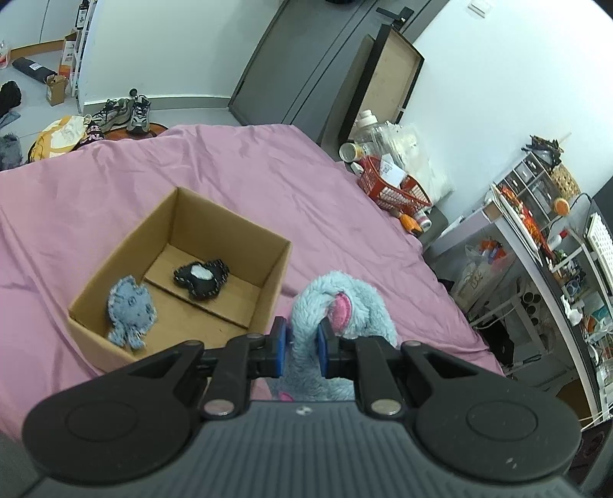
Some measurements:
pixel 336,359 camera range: 9.7 cm
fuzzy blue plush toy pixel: 344,307
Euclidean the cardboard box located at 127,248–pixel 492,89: 115.2 cm
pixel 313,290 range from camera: 14.7 cm
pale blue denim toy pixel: 130,312
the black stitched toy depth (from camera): 31.5 cm
